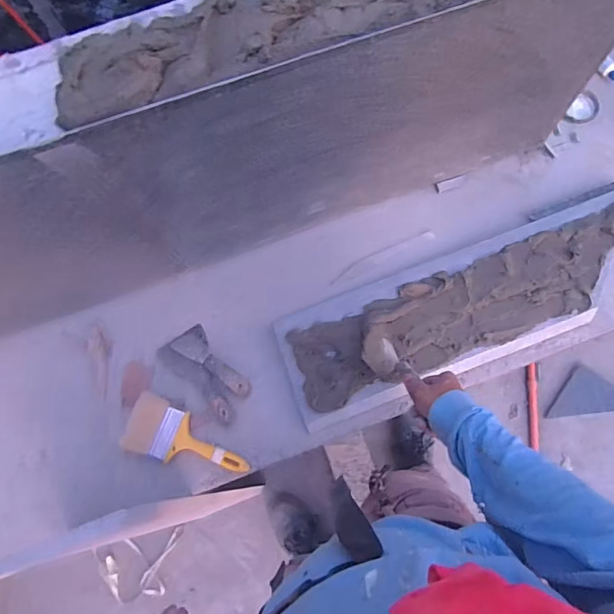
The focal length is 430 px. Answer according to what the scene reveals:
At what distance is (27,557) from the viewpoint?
812 millimetres

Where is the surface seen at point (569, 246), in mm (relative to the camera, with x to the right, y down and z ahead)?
(506, -117, 793)

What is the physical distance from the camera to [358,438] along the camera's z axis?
3.822 ft

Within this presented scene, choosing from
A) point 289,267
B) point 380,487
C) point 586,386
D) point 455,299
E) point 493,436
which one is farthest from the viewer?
point 586,386

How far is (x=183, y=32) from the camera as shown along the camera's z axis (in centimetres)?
51.0

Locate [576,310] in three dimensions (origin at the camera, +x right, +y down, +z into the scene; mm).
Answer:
(501, 5, 771)

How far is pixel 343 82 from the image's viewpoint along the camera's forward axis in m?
0.520

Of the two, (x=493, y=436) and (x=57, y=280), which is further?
(x=57, y=280)

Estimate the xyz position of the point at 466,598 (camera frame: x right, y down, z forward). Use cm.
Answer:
(7.7, 13.9, 21.0)

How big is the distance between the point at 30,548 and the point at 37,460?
146 millimetres

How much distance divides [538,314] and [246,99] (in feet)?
2.077

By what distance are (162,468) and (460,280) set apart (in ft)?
2.139

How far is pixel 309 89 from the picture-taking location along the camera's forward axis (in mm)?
511

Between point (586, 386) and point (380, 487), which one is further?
point (586, 386)

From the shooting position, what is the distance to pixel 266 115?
0.539 m

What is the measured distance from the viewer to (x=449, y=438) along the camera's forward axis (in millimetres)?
527

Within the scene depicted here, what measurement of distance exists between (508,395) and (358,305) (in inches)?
32.85

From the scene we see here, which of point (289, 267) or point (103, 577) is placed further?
point (103, 577)

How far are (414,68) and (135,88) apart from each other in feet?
1.140

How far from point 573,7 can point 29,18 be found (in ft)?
6.389

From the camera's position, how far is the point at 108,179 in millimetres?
557

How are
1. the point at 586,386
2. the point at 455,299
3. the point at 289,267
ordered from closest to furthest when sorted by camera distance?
the point at 455,299 → the point at 289,267 → the point at 586,386

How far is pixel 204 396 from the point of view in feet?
2.685
